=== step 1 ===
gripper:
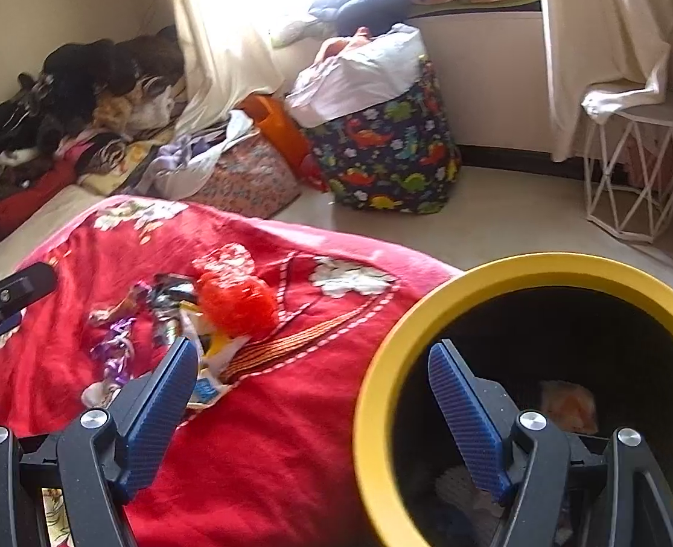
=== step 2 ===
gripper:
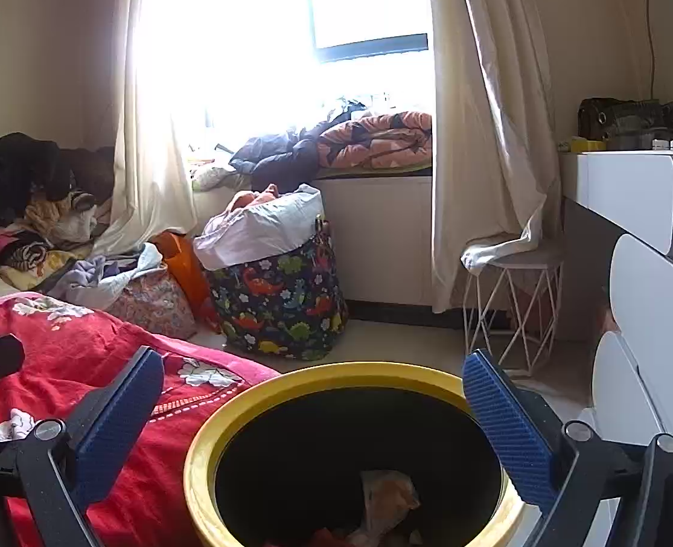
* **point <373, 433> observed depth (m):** 0.384
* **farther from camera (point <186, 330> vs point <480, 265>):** point <186, 330>
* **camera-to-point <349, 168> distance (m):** 1.524
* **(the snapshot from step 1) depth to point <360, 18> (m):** 1.180
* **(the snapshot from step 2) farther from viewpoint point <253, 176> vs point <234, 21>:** point <234, 21>
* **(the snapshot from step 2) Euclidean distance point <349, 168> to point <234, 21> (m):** 1.766
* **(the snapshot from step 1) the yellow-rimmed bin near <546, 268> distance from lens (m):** 0.269
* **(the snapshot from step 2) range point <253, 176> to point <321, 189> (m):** 0.336
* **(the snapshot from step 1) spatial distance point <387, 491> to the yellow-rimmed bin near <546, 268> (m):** 0.209
